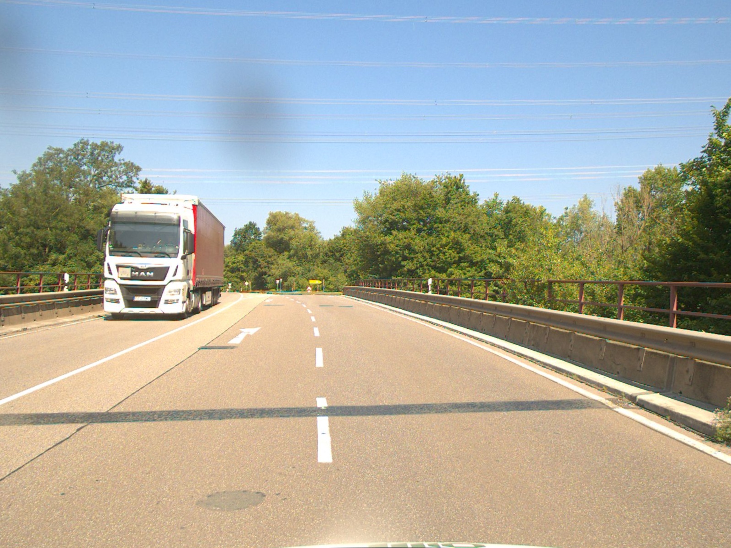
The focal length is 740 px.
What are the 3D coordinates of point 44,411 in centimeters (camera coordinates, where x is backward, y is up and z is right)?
(-815, -143, -349)

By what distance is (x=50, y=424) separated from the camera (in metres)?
7.49

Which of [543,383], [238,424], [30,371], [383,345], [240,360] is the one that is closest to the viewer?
[238,424]

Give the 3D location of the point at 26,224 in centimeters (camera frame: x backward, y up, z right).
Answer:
(-5883, 368, -2666)

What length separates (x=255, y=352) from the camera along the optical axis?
14055 mm

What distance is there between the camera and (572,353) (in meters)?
12.3

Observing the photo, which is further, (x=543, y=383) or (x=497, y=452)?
(x=543, y=383)

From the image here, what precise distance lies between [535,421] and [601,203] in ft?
199

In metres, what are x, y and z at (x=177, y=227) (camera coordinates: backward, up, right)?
(-24.52, 1.46, -6.21)

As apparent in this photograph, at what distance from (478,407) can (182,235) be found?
1921 centimetres

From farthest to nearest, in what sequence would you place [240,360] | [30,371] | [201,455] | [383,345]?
[383,345], [240,360], [30,371], [201,455]

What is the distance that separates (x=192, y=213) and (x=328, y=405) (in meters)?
19.1

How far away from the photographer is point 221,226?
3750 centimetres

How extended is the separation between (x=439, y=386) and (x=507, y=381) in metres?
1.10

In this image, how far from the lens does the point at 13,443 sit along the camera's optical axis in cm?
664

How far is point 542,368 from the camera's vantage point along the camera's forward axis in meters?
11.9

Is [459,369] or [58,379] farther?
[459,369]

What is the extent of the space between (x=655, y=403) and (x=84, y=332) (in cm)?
1475

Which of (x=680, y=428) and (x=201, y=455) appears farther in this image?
(x=680, y=428)

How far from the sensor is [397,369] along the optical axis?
11.5 metres

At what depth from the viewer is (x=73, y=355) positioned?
44.3ft

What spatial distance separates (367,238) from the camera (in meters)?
64.3

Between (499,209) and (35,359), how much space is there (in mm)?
58569
